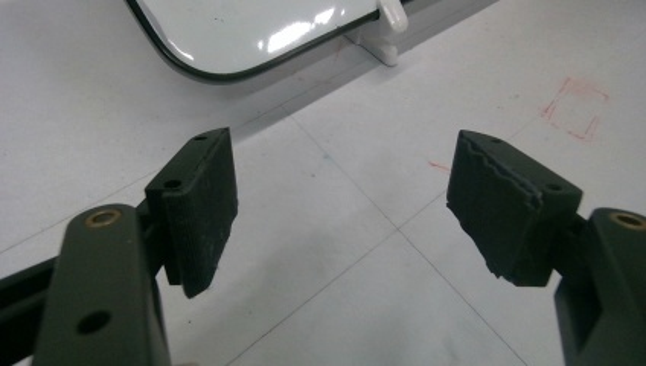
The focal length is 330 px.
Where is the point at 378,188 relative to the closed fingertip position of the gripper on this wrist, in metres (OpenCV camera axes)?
(0.022, 0.007, 0.050)

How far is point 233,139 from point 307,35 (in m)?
0.064

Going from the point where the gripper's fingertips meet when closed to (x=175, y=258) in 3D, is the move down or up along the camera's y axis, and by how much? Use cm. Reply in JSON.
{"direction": "down", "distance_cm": 2.3}

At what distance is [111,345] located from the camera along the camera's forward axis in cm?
4.8

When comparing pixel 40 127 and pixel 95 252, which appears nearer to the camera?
pixel 95 252

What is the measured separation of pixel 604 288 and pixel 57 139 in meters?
0.222

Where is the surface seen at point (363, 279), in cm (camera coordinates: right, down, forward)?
(1.6, 3.9, 13.5)

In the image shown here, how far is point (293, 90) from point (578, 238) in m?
0.154

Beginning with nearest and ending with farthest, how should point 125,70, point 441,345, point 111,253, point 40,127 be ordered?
point 111,253 < point 441,345 < point 40,127 < point 125,70

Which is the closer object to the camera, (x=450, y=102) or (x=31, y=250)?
(x=31, y=250)

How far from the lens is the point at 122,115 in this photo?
17.9 centimetres

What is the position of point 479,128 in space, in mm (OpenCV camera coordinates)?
(85, -30, 180)

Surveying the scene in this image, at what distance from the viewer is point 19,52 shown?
0.667ft

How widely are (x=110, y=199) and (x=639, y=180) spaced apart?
0.844 ft

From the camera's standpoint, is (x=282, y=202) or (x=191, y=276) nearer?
(x=191, y=276)

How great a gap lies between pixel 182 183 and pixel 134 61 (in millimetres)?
168

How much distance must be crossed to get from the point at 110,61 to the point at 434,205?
20.7 centimetres

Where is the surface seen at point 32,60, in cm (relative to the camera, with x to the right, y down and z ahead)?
(-17.7, -7.5, 20.0)

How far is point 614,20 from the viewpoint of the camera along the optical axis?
23.5cm

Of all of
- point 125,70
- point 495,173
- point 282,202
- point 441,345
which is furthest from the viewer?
point 125,70

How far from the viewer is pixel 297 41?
16.3cm

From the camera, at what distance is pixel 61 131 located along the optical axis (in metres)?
0.172

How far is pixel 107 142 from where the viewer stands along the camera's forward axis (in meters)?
0.169

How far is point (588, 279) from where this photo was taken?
6.7 cm

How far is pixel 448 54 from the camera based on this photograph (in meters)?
0.211

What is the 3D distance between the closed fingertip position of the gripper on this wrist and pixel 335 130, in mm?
72

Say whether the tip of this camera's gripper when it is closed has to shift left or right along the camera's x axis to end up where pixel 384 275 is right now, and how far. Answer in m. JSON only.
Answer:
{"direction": "right", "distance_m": 0.021}
